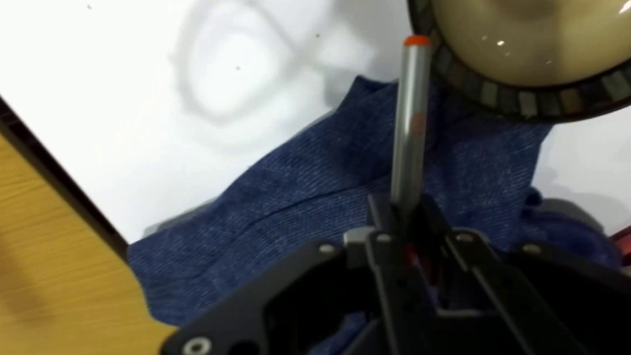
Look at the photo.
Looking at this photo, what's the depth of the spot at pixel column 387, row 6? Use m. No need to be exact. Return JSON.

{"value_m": 0.29}

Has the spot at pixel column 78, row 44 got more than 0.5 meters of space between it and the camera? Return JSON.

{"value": false}

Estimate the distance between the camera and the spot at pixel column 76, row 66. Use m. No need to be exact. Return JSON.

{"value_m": 0.33}

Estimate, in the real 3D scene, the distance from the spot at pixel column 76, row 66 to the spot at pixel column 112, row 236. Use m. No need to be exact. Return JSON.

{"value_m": 0.20}

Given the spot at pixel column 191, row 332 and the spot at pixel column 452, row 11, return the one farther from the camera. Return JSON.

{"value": "spot at pixel column 452, row 11"}

